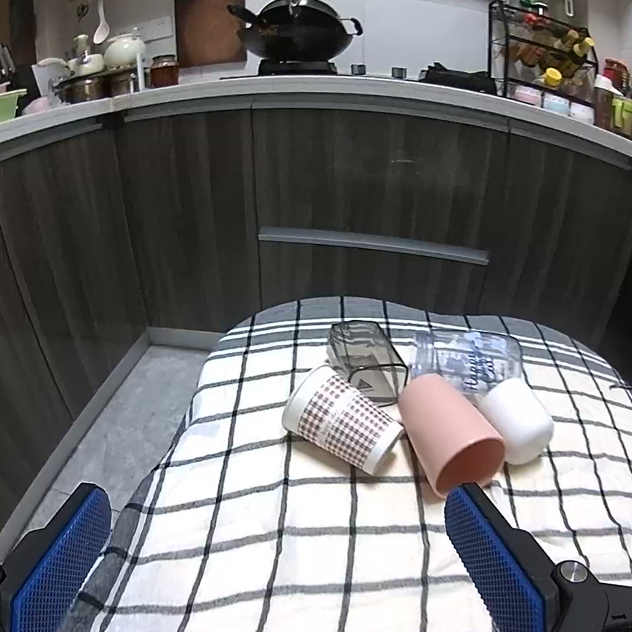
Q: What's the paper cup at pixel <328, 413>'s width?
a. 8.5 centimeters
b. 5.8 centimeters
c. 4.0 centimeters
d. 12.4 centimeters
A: b.
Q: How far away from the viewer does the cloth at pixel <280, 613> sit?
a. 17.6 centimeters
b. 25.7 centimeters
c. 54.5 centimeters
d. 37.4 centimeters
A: b.
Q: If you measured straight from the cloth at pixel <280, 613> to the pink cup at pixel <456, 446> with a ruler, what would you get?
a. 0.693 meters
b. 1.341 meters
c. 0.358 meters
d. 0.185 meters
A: d.
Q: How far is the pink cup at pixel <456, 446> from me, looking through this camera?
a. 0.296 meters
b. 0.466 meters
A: a.
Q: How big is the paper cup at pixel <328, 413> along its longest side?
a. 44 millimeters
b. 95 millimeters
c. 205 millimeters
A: b.
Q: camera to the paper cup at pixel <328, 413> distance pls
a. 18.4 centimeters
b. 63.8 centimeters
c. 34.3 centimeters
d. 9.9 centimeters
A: c.
